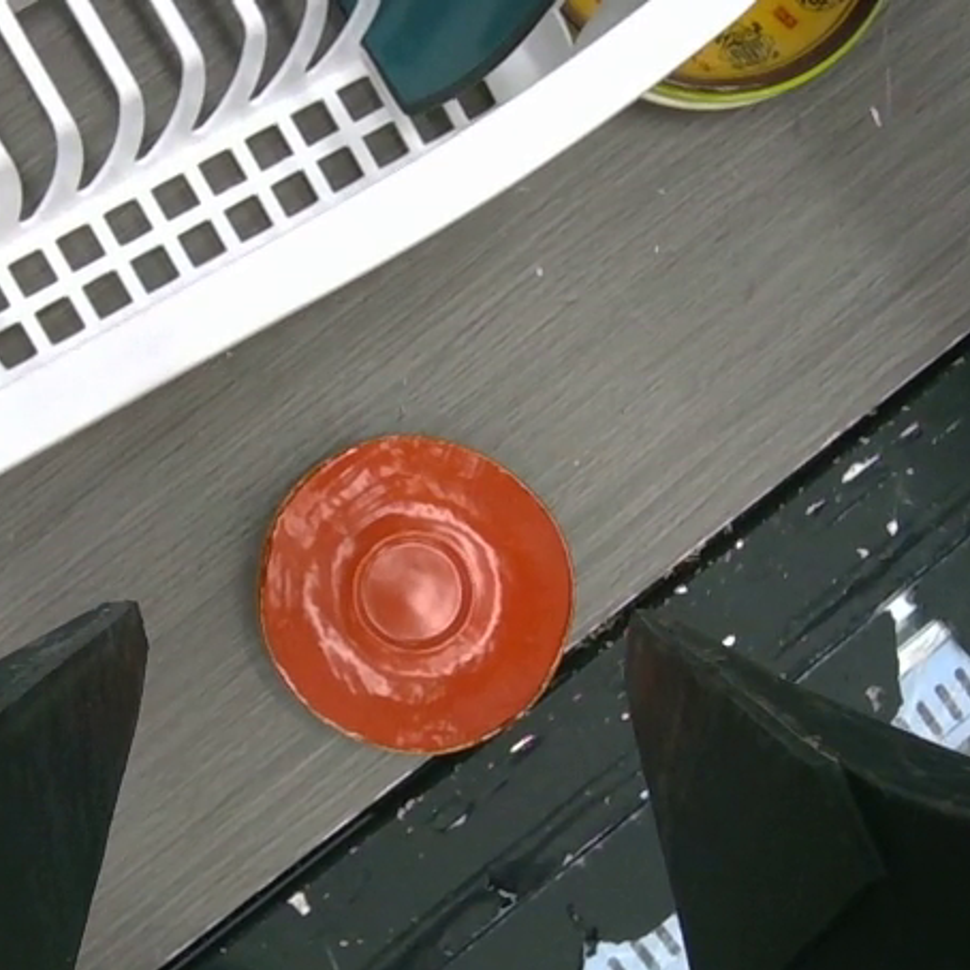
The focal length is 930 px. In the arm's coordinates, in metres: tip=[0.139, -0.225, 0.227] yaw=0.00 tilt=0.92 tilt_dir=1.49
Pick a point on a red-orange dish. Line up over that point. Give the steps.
Red-orange dish: pixel (419, 567)
Where the gripper would land: (331, 588)
Error right in the picture ≈ 0.033 m
Error up in the picture ≈ 0.008 m
Picture right, in the arm's axes = (cos(yaw), sin(yaw)) = (cos(0.00), sin(0.00)) = (1.000, 0.000)
Picture up, in the arm's axes = (-sin(yaw), cos(yaw)) = (0.000, 1.000)
Move = error right × picture right + error up × picture up = 0.033 × (1.000, 0.000) + 0.008 × (0.000, 1.000) = (0.033, 0.008) m
Goal = tip + move = (0.139, -0.225) + (0.033, 0.008) = (0.172, -0.217) m
Length of the move = √(0.033² + 0.008²) = 0.034 m
Already lined up (within 0.02 m)? 0.034 ≥ 0.02, so no
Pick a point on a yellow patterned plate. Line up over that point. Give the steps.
Yellow patterned plate: pixel (795, 54)
Where the gripper would land: (331, 588)
Error right in the picture ≈ 0.180 m
Error up in the picture ≈ 0.209 m
Picture right, in the arm's axes = (cos(yaw), sin(yaw)) = (cos(0.00), sin(0.00)) = (1.000, 0.000)
Picture up, in the arm's axes = (-sin(yaw), cos(yaw)) = (0.000, 1.000)
Move = error right × picture right + error up × picture up = 0.180 × (1.000, 0.000) + 0.209 × (0.000, 1.000) = (0.180, 0.209) m
Goal = tip + move = (0.139, -0.225) + (0.180, 0.209) = (0.319, -0.016) m
Length of the move = √(0.180² + 0.209²) = 0.276 m
Already lined up (within 0.02 m)? 0.276 ≥ 0.02, so no
